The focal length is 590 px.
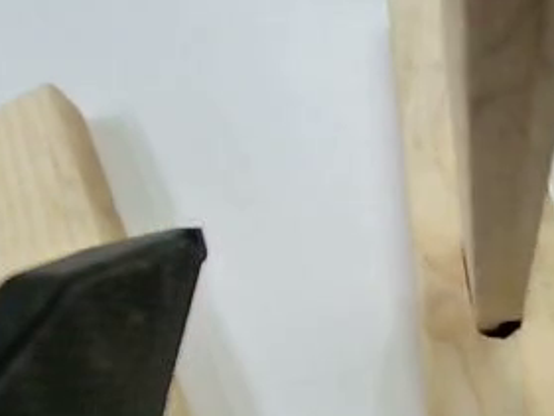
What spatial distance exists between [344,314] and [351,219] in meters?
0.033

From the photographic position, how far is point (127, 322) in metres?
0.081

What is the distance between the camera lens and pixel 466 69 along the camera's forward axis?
2.46 inches

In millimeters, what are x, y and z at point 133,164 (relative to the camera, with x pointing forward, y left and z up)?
(215, 47, 15)

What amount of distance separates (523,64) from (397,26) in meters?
0.138

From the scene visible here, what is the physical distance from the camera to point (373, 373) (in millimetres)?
162

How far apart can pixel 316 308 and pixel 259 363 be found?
22mm

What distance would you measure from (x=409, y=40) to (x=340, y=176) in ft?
0.162

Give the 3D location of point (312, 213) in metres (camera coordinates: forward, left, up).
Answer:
(0.193, -0.012, -0.002)

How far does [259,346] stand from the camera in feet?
0.566

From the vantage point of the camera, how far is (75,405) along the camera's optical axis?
2.81 inches

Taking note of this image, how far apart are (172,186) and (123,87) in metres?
0.051

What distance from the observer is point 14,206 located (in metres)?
0.181

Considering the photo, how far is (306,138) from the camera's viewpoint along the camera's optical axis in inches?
8.24

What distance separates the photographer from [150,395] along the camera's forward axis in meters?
0.086

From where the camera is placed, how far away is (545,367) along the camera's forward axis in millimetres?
122

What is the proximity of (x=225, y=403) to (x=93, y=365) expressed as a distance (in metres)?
0.097

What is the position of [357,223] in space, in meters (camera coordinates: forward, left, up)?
(0.188, -0.026, -0.005)
